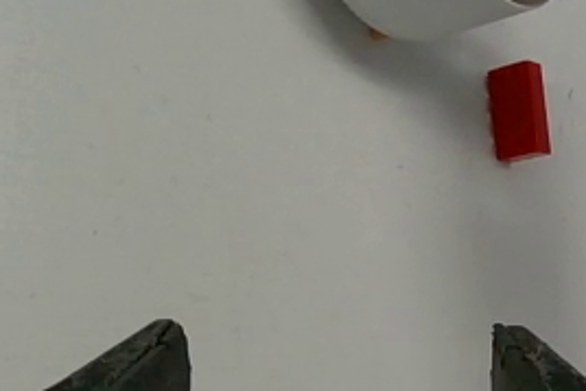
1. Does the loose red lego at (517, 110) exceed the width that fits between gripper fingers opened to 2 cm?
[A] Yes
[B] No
A
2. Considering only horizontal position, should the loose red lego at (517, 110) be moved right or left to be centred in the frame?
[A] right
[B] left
B
